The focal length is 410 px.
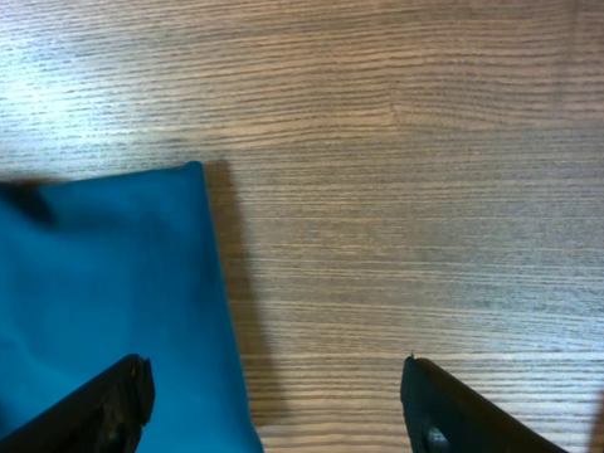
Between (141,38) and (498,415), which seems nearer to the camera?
(498,415)

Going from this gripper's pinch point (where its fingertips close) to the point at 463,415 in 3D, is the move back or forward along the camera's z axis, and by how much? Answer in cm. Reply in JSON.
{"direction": "back", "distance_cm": 2.5}

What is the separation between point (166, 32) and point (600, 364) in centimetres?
28.1

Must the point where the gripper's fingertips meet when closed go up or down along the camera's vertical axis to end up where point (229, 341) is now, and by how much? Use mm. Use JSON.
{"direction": "down", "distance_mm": 22}

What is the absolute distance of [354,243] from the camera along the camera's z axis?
0.707 feet

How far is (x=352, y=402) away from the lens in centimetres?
23.9

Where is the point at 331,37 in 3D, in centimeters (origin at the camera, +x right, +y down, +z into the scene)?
(1.4, -8.8, 19.1)

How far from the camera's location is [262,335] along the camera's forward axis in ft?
0.760

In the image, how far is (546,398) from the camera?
0.759ft

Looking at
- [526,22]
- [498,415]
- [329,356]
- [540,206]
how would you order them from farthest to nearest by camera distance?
1. [329,356]
2. [540,206]
3. [526,22]
4. [498,415]

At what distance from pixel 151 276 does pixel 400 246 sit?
0.411 ft

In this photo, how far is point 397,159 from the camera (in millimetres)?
203

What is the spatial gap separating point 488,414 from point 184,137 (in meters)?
0.182

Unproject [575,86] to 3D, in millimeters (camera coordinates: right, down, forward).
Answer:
(124, -64, 191)

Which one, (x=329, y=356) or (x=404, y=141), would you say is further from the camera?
(x=329, y=356)

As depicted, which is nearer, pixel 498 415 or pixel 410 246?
pixel 498 415

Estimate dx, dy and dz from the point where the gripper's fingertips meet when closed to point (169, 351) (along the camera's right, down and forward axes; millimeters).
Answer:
(-59, 27, 101)

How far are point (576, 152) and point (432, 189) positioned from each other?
6.7 centimetres

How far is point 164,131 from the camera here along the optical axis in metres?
0.206

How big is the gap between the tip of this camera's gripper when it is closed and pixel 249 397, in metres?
0.165

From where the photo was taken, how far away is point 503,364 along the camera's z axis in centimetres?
22.8

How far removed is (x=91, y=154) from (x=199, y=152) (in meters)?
0.060

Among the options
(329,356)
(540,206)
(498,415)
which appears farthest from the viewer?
(329,356)

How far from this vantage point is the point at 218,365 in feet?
0.653

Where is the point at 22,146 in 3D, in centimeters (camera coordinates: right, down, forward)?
(-15.3, -4.4, 21.2)

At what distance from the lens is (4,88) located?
204 millimetres

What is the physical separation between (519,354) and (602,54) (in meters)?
0.151
